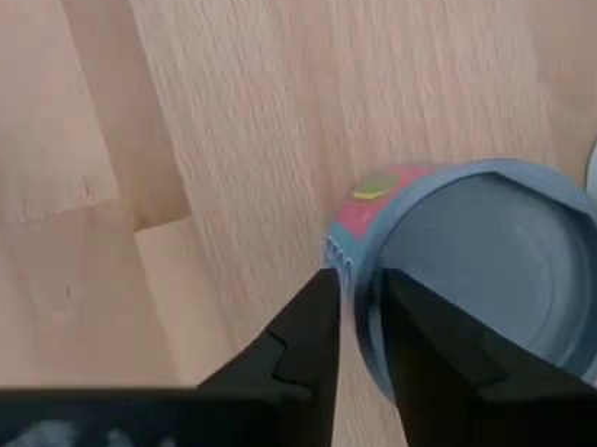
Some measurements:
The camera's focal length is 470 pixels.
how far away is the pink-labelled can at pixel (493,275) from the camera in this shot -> approximately 4.8 inches
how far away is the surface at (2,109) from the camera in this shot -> approximately 7.2 inches
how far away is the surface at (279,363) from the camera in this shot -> approximately 2.5 inches
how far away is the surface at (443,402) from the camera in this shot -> approximately 2.7 inches
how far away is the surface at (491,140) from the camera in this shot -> approximately 6.1 inches
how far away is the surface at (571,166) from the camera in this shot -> approximately 6.2 inches
